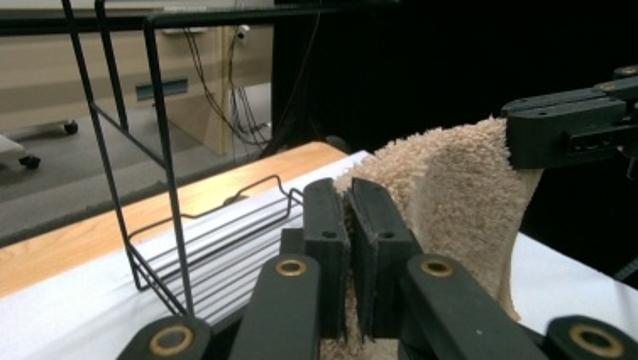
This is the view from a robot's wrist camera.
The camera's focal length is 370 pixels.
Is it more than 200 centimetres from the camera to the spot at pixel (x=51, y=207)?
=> no
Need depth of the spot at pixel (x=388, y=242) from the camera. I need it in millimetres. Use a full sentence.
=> Measured from the camera, the spot at pixel (x=388, y=242) is 76 millimetres away.
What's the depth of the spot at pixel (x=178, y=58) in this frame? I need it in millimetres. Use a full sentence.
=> The spot at pixel (x=178, y=58) has a depth from the camera of 1402 millimetres.
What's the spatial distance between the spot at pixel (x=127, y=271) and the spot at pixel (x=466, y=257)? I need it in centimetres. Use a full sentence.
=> The distance separating the spot at pixel (x=127, y=271) and the spot at pixel (x=466, y=257) is roughly 32.4 centimetres.
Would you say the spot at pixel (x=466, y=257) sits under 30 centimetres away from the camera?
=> yes
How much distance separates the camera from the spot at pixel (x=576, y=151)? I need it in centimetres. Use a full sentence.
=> The spot at pixel (x=576, y=151) is at a depth of 14.8 centimetres.
